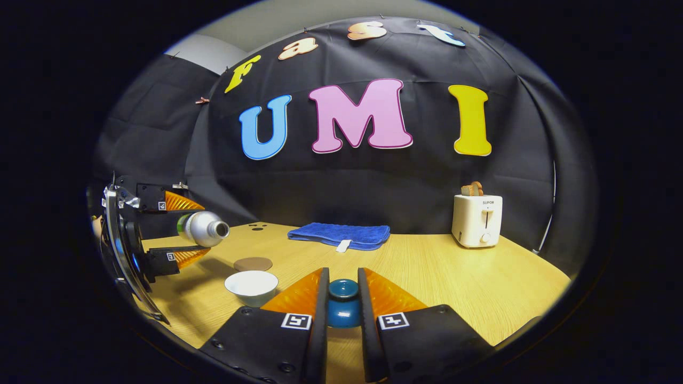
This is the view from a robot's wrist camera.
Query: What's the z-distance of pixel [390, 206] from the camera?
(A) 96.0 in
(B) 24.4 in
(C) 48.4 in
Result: B
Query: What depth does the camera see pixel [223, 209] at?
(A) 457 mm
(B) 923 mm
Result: B
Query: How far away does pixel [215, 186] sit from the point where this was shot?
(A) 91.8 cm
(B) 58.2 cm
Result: A
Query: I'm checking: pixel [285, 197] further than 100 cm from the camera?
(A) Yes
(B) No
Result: B
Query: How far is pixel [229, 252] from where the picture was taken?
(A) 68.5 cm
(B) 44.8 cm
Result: B
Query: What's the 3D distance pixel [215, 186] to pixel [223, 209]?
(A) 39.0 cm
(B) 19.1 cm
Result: B
